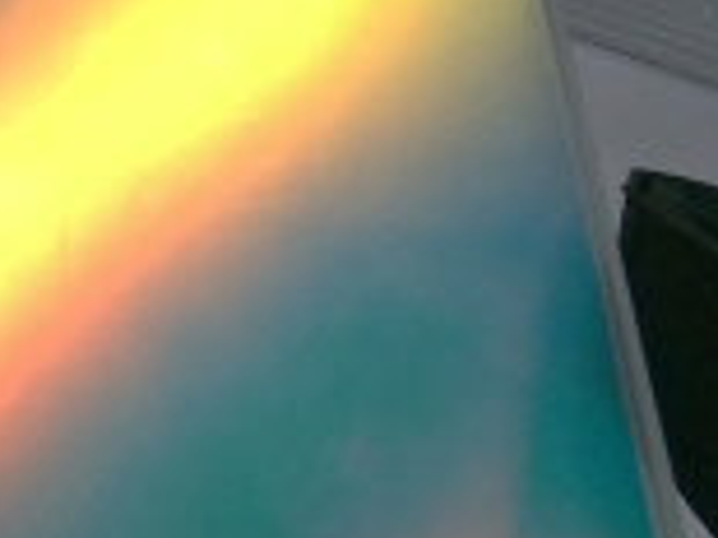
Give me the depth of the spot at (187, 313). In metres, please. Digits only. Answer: 0.084
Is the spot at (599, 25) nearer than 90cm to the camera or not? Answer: yes
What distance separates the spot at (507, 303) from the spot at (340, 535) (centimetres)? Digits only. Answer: 2.4
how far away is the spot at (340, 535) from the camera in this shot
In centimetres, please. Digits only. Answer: 7.9
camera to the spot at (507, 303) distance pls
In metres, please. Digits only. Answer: 0.089
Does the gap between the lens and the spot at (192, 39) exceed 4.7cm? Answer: yes
